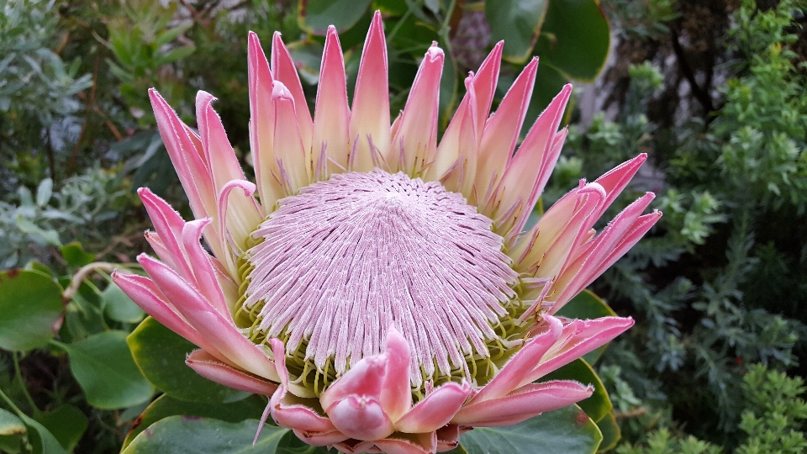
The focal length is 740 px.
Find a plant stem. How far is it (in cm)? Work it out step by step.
Pixel: (84, 276)
Edges: (61, 294), (115, 263)
Apparent span = sqrt((115 - 61)^2 + (294 - 263)^2) = 62 px
Actual span: about 2.4 cm
Distance from the camera = focal length * actual span / apparent span = 740 * 2.4 / 62 = 28.6 cm
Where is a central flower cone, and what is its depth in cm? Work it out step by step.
Pixel: (380, 280)
Edges: (249, 265), (514, 292)
Apparent span = sqrt((514 - 249)^2 + (292 - 265)^2) = 266 px
Actual span: about 9.3 cm
Distance from the camera = focal length * actual span / apparent span = 740 * 9.3 / 266 = 25.9 cm
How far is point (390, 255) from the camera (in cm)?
25.5
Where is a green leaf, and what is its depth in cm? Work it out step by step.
Pixel: (172, 365)
Edges: (132, 331), (234, 401)
Apparent span = sqrt((234 - 132)^2 + (401 - 331)^2) = 124 px
Actual span: about 4.5 cm
Distance from the camera = focal length * actual span / apparent span = 740 * 4.5 / 124 = 26.9 cm
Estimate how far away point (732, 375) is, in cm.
37.3
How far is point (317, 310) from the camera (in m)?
0.253
